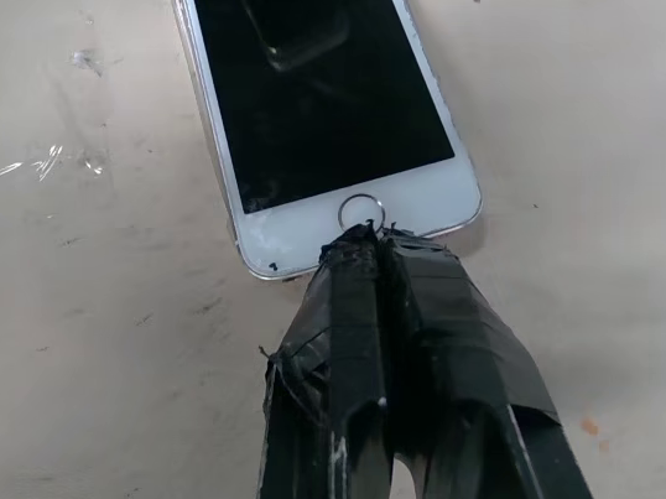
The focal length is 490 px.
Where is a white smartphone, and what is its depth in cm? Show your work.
Location: (327, 120)
Edge pixels: (202, 99), (419, 41)
Size in the image = √((419 − 202)² + (99 − 41)²) = 225 px
Real size ≈ 5.8 cm
Distance from the camera = focal length × real size / size in the image = 490 × 5.8 / 225 = 12.6 cm
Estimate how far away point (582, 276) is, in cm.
11.1
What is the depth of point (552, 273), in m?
0.111
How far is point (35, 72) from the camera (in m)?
0.130
